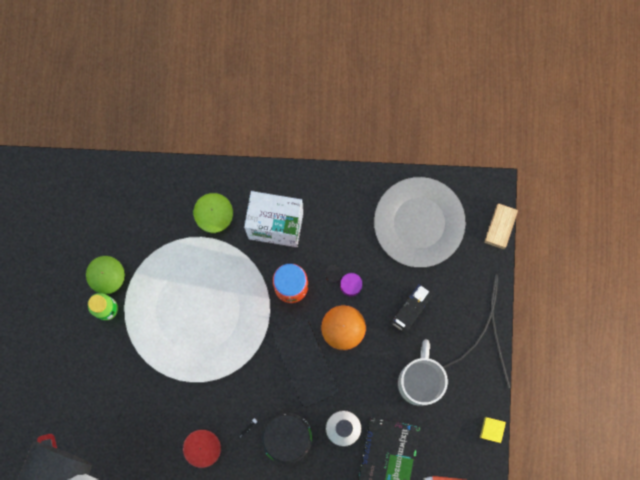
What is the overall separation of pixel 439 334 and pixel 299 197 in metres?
0.364

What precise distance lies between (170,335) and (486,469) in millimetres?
629

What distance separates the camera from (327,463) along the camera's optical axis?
2.652 meters

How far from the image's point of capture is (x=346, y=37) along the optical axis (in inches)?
135.84

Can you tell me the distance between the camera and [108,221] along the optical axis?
8.891 feet

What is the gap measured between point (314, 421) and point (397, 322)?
9.70 inches

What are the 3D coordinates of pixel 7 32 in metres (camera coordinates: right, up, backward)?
(-0.743, 0.493, -3.452)

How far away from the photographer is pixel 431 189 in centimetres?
270.6

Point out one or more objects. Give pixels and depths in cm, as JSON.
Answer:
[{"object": "plate", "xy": [419, 222], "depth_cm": 270.5}]

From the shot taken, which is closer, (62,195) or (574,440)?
(62,195)

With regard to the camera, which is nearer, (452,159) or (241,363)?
(241,363)

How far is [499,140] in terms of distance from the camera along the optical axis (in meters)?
3.418

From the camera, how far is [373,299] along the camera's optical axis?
105.93 inches

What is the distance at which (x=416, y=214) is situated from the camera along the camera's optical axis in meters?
2.707

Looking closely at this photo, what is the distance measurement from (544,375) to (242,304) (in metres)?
0.955

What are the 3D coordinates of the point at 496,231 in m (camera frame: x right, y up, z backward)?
(0.325, 0.016, -2.677)

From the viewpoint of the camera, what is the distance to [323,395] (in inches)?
104.71

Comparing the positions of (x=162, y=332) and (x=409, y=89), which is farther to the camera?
(x=409, y=89)
